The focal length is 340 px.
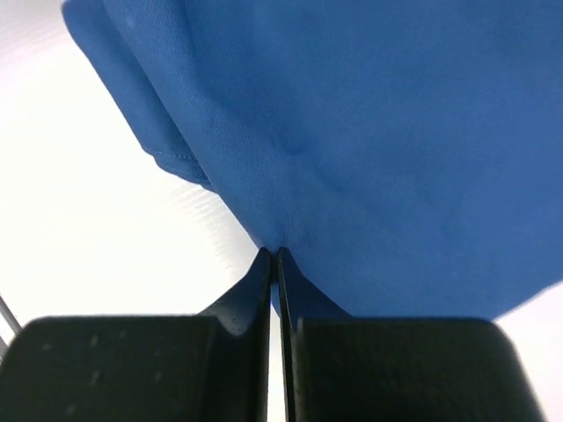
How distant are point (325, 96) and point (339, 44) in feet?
0.090

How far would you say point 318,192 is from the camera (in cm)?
18.1

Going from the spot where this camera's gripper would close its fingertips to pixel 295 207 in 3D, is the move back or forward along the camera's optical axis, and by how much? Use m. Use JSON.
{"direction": "forward", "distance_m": 0.023}

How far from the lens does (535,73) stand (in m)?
0.189

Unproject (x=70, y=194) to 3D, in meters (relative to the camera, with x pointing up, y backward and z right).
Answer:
(0.010, -0.221, -0.136)

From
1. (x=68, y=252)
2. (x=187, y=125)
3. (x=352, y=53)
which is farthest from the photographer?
(x=68, y=252)

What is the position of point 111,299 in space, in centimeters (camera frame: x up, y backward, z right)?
(-6.2, -23.4, -11.5)

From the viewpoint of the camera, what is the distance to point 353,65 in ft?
0.590

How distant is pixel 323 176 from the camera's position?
18.3 cm

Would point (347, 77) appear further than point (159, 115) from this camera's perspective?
Yes

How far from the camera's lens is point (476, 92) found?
0.192 m

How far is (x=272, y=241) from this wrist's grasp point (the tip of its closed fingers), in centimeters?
1.1

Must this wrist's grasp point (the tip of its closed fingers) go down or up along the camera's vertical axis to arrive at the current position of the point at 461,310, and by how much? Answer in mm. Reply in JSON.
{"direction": "down", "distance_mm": 44}

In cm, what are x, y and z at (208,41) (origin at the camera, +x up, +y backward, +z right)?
(7.6, -15.2, -3.1)

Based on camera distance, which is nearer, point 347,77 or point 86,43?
point 86,43

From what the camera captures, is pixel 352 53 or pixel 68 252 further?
pixel 68 252

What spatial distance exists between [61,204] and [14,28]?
10.9 centimetres

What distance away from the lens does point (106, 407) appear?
29 millimetres

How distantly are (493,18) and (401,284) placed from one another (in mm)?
156

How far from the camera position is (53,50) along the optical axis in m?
0.207

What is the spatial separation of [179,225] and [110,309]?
78mm

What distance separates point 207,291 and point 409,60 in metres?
0.191

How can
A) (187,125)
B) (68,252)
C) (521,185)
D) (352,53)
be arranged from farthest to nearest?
1. (68,252)
2. (521,185)
3. (352,53)
4. (187,125)

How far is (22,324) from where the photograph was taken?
0.234m

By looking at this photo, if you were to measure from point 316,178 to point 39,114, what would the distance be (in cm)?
17.9

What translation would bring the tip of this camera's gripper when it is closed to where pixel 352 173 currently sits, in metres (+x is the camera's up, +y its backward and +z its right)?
(0.040, -0.039, 0.042)

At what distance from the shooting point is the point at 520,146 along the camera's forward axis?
0.648 ft
